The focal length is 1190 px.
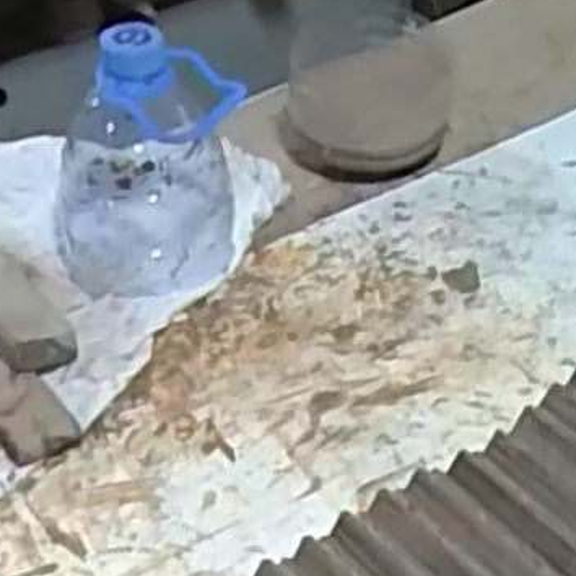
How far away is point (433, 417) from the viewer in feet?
1.88

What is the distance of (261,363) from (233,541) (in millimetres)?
114

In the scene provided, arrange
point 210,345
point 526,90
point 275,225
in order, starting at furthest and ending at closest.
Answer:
1. point 526,90
2. point 275,225
3. point 210,345

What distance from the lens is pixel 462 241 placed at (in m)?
0.68

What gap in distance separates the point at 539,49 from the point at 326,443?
41.9 centimetres

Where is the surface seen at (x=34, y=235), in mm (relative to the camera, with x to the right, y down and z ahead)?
(-143, -30, 695)

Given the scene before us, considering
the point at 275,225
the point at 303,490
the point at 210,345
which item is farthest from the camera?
the point at 275,225

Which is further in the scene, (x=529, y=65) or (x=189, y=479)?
(x=529, y=65)

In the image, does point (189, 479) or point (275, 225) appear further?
point (275, 225)

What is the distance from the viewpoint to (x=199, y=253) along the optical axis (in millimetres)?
676

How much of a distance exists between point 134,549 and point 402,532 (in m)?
0.13

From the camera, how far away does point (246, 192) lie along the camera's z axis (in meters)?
0.71

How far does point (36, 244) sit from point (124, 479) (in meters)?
0.19

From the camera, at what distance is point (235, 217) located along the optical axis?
0.69 m

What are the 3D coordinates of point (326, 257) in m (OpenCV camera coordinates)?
(0.022, -0.017, 0.676)

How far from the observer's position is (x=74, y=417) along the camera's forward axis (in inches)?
23.03

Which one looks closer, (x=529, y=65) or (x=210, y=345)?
(x=210, y=345)

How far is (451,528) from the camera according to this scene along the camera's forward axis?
458 millimetres

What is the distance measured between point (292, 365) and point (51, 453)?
12.6cm

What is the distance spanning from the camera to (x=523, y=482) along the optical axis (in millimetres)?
477

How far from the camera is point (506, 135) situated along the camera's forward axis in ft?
2.52

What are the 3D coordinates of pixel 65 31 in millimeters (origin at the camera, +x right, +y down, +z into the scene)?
(-315, -365, 1763)

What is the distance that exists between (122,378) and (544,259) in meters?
0.24
